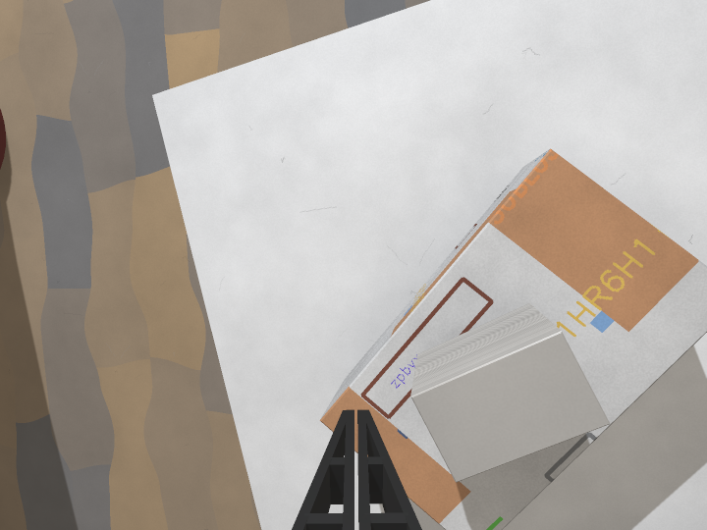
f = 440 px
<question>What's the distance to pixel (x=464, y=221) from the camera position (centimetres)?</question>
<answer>Roughly 23.6 cm from the viewpoint.</answer>
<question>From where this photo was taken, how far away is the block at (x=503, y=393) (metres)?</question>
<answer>Depth: 0.137 m.</answer>
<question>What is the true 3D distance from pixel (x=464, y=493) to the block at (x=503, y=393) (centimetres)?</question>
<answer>I'd say 8.1 cm.</answer>
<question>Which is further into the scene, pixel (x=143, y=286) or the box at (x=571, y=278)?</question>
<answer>That's pixel (x=143, y=286).</answer>
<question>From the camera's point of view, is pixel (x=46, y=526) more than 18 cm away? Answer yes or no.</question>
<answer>Yes</answer>
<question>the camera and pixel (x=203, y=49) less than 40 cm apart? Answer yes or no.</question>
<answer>Yes</answer>
